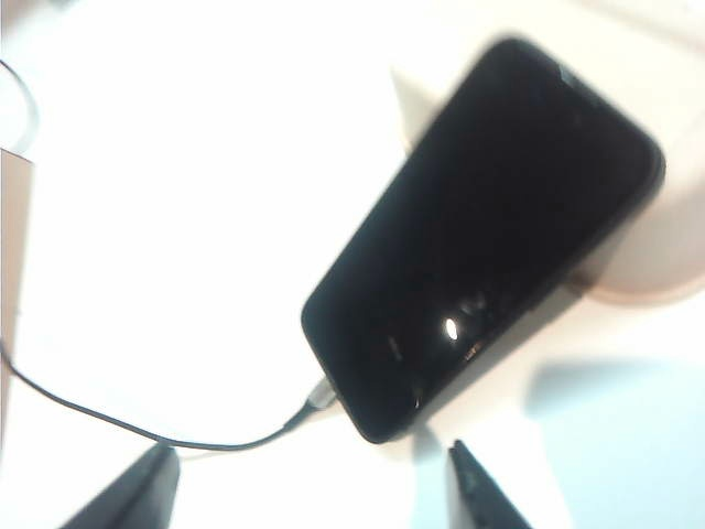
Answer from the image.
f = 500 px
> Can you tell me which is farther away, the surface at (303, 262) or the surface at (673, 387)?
The surface at (303, 262).
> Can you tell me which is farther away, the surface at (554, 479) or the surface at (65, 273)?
The surface at (65, 273).
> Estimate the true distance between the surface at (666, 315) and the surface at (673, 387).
27 mm.
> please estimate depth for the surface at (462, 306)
192 mm.
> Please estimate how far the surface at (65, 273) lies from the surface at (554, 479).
394 mm.
